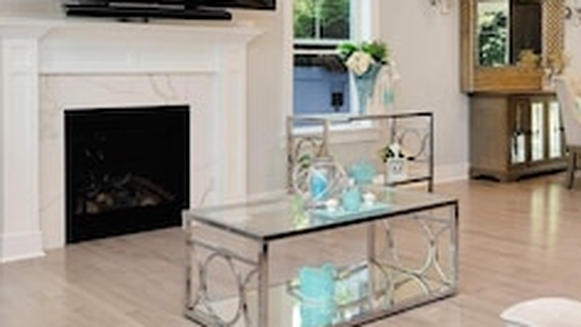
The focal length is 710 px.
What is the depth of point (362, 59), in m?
5.71
